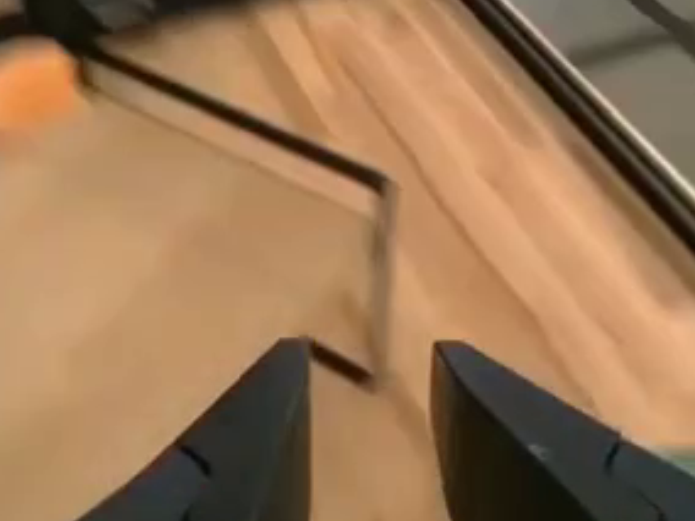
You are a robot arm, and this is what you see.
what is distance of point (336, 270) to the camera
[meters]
Approx. 0.375 m.

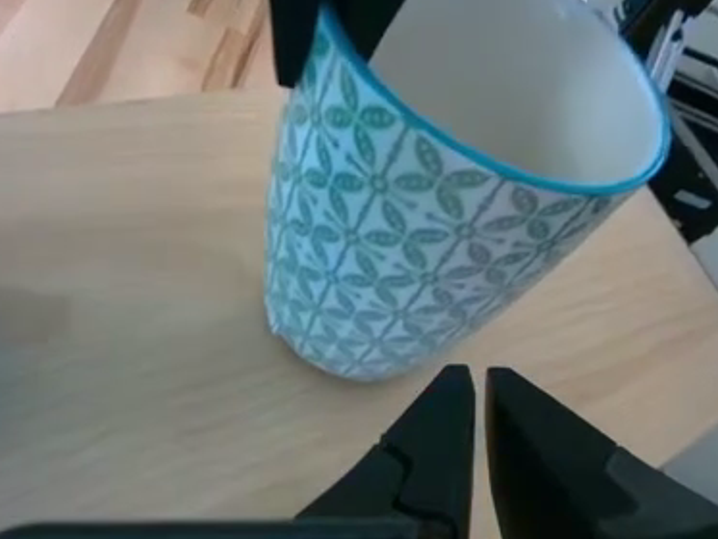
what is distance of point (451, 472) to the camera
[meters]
Approx. 0.066 m.

